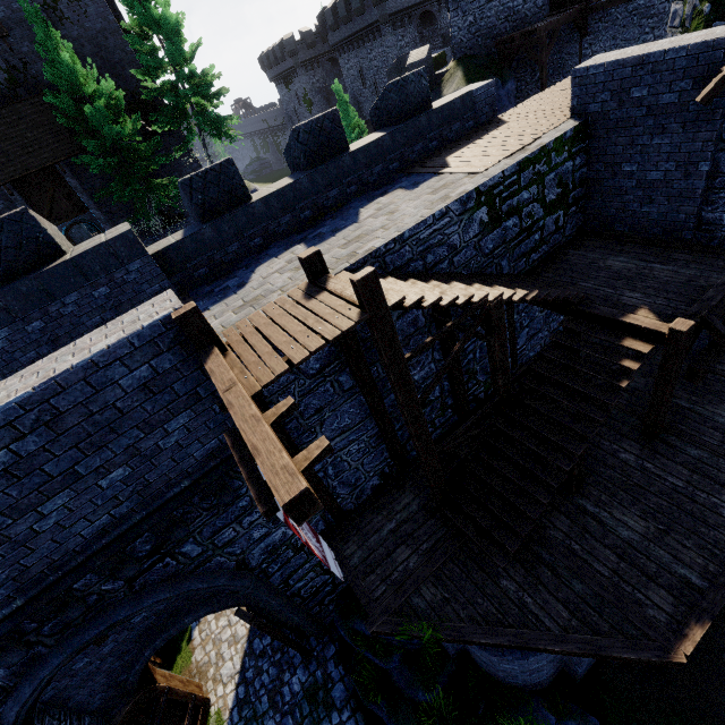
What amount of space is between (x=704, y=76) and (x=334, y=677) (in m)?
16.4

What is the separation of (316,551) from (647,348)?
7.01 metres

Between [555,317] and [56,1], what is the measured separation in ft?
106

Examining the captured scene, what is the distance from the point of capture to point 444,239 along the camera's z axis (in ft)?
25.2

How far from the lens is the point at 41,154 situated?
69.0 ft

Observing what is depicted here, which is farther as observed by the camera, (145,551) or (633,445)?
(633,445)

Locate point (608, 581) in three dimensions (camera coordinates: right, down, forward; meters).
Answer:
(4.68, 4.16, 6.88)

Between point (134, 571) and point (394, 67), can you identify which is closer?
point (134, 571)

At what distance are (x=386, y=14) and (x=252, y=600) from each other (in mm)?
45658

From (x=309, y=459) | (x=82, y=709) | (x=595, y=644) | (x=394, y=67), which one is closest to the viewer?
(x=309, y=459)

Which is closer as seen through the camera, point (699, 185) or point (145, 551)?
point (145, 551)

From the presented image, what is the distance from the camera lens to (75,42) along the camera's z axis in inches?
872

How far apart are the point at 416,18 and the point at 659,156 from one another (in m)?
40.2

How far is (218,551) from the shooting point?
7.73 m

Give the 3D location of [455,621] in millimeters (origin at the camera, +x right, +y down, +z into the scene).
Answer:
(1856, 5141, 7199)

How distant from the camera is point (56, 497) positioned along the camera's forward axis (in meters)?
5.07

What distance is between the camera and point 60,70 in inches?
699

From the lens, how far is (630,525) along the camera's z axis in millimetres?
7441

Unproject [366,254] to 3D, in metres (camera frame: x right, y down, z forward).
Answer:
(0.08, -2.05, 6.88)

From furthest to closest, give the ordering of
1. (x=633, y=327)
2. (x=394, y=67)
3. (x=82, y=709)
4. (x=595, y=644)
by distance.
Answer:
(x=394, y=67) > (x=82, y=709) > (x=633, y=327) > (x=595, y=644)

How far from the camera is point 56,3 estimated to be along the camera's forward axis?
69.4 ft

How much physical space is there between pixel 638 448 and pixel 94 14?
35.3m

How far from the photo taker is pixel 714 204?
783 cm
